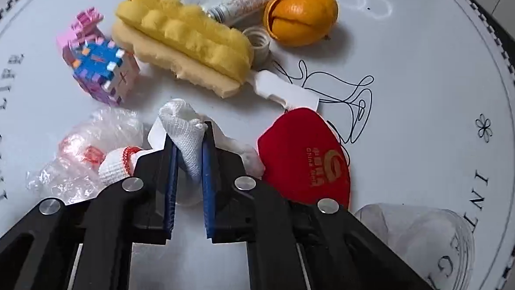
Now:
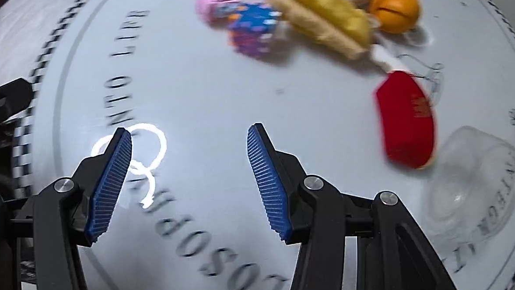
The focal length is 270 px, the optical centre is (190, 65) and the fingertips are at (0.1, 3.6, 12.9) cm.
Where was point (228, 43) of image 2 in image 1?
[83, 90]
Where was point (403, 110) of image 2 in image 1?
[295, 173]
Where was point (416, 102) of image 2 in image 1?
[316, 163]
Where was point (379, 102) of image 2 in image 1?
[261, 156]
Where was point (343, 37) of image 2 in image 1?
[205, 73]
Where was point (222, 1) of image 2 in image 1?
[76, 41]
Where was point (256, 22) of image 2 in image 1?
[96, 69]
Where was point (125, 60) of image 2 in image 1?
[0, 115]
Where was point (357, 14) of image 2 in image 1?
[224, 38]
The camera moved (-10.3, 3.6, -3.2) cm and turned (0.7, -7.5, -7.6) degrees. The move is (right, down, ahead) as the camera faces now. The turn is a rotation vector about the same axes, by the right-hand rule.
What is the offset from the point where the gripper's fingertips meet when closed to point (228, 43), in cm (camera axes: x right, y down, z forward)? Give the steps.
In image 1: (83, 90)
Lens distortion: small
Without the rotation = (83, 90) rotated by (-0.7, 7.5, 7.6) degrees = (119, 81)
Disparity in x = 119 − 228 = -109 px
Pixels from centre = 119 − 190 = -71 px
Depth = (focal length × move right − pixels from centre × move ahead) / disparity = (270 × (-10.3) − (-71) × (-3.2)) / (-109) = (-2781 − 227.2) / (-109) = -3008.2 / (-109) = 27.6 cm
Right of the camera = (x − centre x) × depth / focal length = (228 − 190) × 27.6 / 270 = 3.9 cm
Down from the camera = (y − centre y) × depth / focal length = (43 − 65) × 27.6 / 270 = -2.2 cm
Offset = (right, down, depth) − fingertips = (3.9, -2.2, 27.6) − (0.1, 3.6, 12.9) = (3.8, -5.8, 14.7) cm
Between the fingers? no
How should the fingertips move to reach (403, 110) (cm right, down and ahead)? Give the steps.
In image 1: (295, 173)
Lens distortion: too large to triangulate
Depth ≈ 15.5 cm
Right of the camera ≈ 16.2 cm
Down from the camera ≈ 3.4 cm
Offset = (right, down, depth) − fingertips = (16.2, 3.4, 15.5) − (0.1, 3.6, 12.9) = (16.1, -0.2, 2.6) cm
Between the fingers? no
